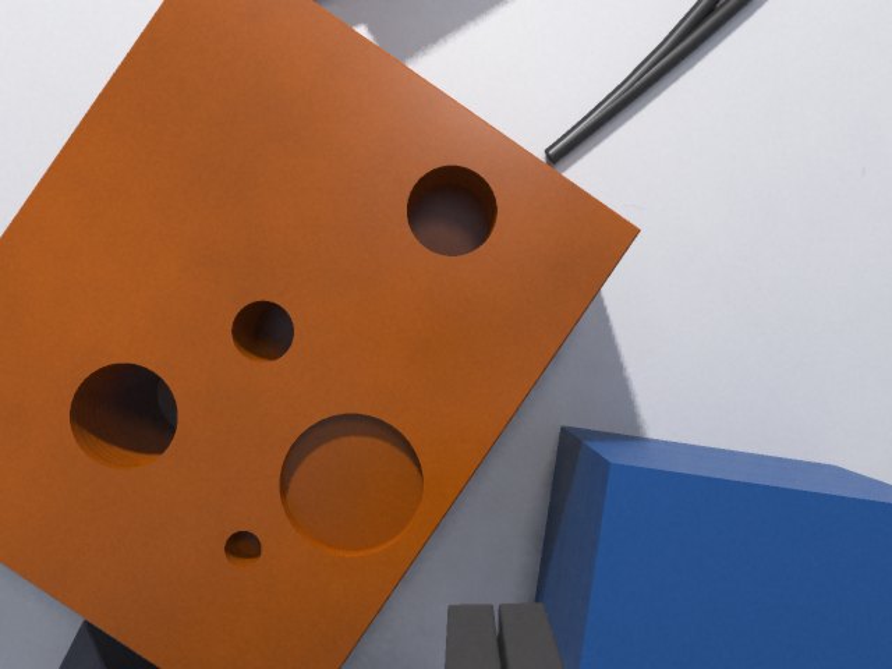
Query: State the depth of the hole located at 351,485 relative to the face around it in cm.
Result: 0.5 cm.
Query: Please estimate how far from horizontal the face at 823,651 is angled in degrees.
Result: 0°.
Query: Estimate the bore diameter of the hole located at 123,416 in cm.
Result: 2.4 cm.
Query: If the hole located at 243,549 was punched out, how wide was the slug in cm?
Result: 0.8 cm.
